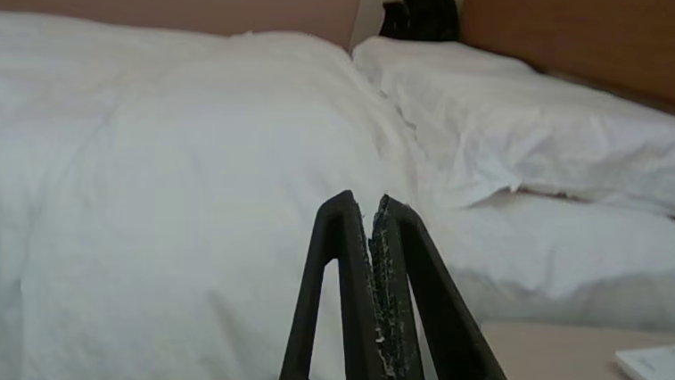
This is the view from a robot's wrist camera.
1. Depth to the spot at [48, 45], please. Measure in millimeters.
Roughly 1363 mm.
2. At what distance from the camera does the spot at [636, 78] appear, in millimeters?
Roughly 1052 mm.
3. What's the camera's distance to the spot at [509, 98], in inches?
Roughly 34.0 in.
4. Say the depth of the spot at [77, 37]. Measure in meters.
Roughly 1.504 m.
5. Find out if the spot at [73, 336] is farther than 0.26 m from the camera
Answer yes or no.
Yes.
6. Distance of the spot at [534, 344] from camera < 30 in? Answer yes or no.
Yes.
